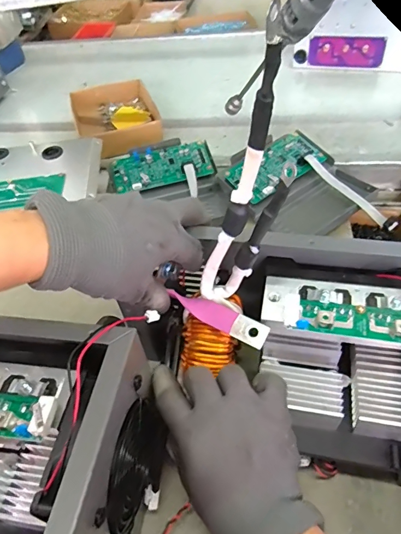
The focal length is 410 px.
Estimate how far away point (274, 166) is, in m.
0.553
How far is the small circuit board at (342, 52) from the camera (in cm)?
78.4
